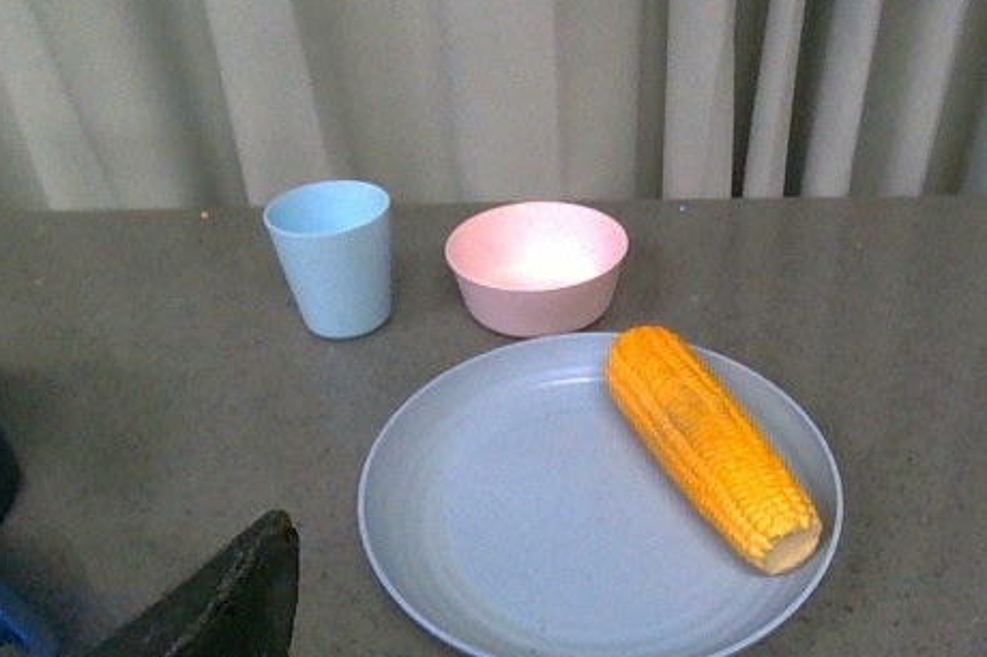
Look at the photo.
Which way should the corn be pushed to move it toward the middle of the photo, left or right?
left

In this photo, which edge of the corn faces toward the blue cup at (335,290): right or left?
left

